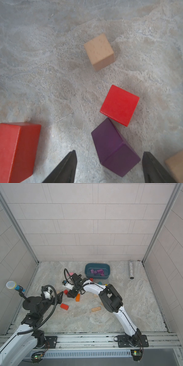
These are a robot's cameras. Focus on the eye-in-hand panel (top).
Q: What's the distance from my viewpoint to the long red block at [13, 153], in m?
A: 0.124 m.
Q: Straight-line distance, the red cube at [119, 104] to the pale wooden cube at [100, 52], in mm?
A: 65 mm.
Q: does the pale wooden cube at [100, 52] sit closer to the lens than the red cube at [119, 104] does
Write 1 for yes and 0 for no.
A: 0
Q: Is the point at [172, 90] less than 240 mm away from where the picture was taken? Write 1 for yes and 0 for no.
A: 1
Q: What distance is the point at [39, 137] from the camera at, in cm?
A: 15.2 cm.
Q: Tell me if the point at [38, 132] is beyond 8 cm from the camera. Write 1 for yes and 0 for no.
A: 1
